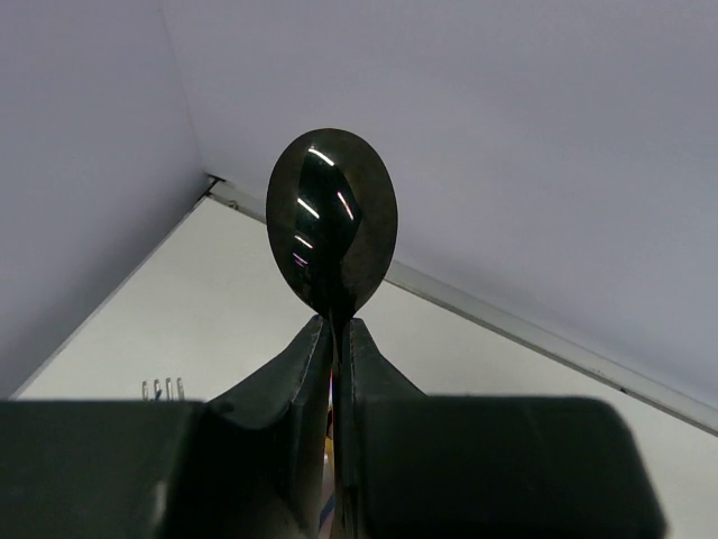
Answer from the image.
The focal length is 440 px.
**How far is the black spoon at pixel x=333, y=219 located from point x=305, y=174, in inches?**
approx 0.6 inches

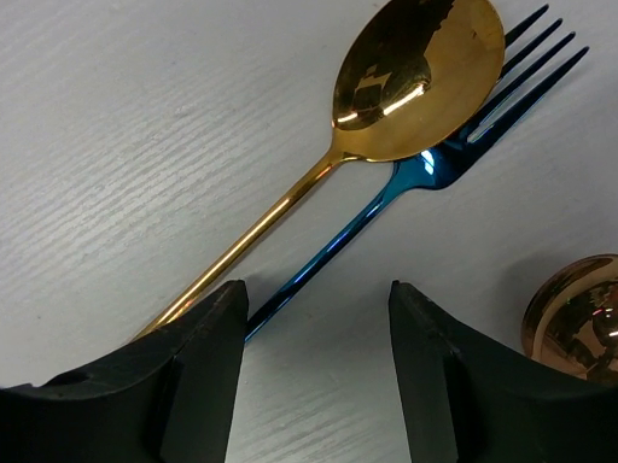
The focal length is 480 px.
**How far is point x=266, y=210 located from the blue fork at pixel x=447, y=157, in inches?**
approx 2.3 inches

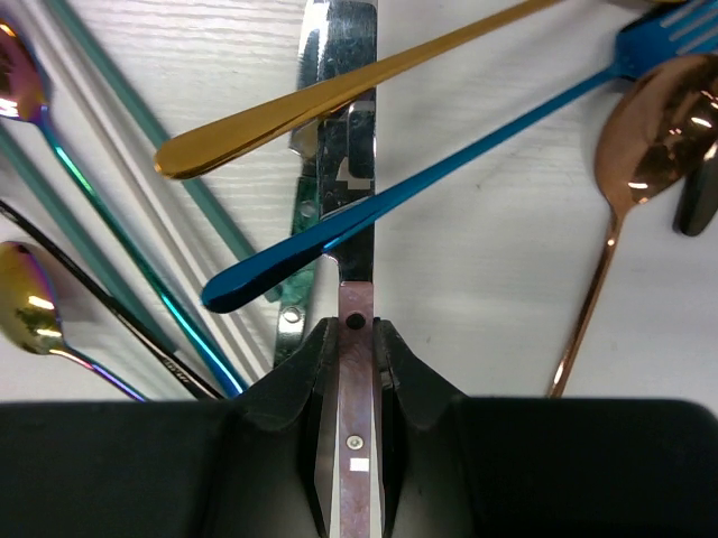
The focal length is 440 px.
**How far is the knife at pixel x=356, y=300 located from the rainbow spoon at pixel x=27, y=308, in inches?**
approx 5.7 inches

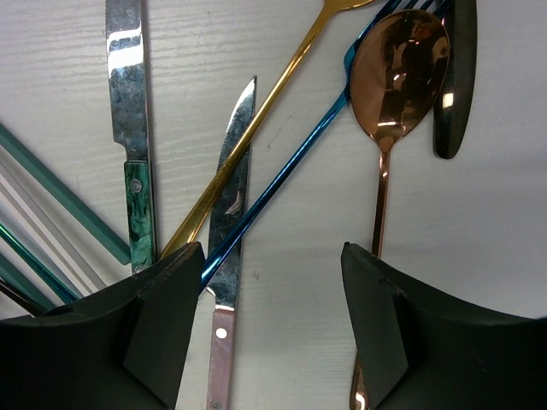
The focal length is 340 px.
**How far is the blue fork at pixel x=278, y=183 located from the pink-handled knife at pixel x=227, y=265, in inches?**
approx 2.0 inches

